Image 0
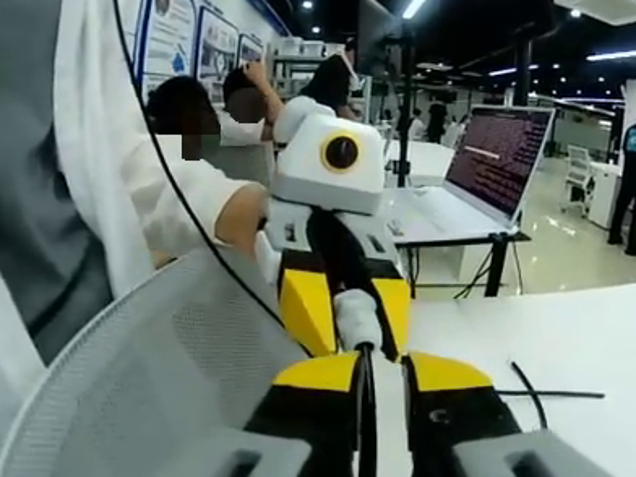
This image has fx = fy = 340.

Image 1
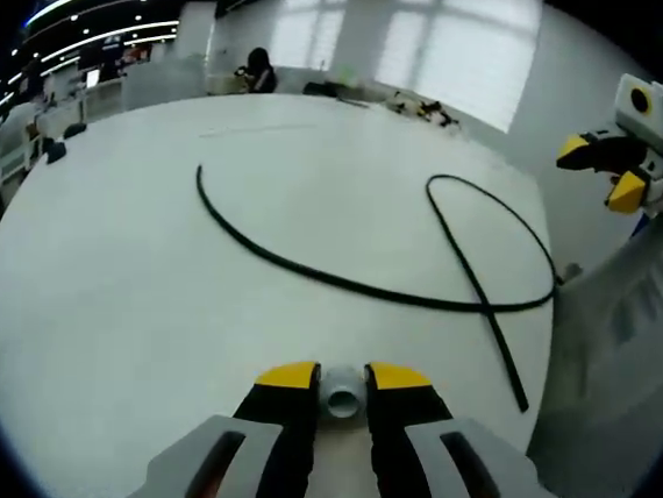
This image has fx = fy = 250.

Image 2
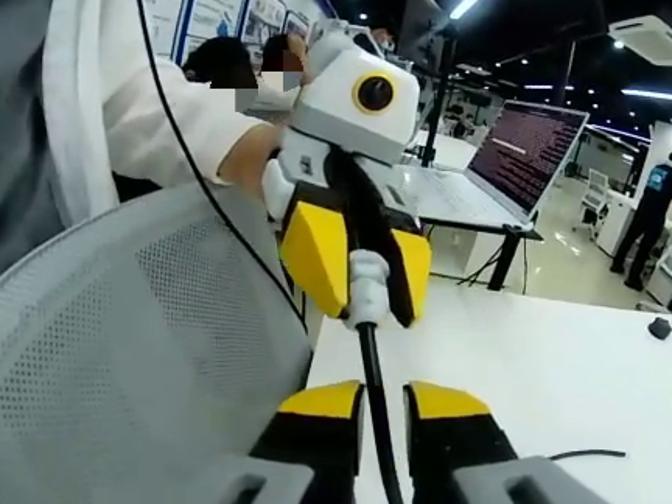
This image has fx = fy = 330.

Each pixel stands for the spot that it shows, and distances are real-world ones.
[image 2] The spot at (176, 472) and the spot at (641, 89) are 6.29 m apart.
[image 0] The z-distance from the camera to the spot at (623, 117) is 3.82 m.
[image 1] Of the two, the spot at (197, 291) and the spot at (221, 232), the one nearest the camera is the spot at (197, 291).
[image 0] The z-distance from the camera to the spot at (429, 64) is 4.43 m.
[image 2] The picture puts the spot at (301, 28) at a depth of 3.38 m.
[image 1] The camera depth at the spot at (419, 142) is 0.69 m.
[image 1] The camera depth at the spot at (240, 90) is 2.20 m.
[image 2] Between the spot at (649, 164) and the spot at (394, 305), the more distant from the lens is the spot at (649, 164).
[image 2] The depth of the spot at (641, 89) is 3.01 m.
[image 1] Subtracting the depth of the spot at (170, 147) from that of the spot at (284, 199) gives -0.07 m.
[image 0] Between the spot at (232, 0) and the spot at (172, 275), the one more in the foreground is the spot at (172, 275).
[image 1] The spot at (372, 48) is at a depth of 2.12 m.
